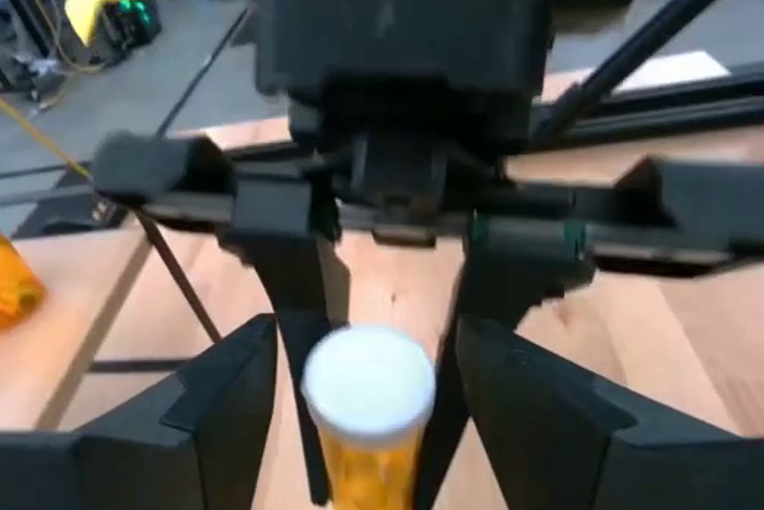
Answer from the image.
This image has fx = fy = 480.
Query: Can I get the width of the white cap at pixel 368,385?
Result: 2.7 cm
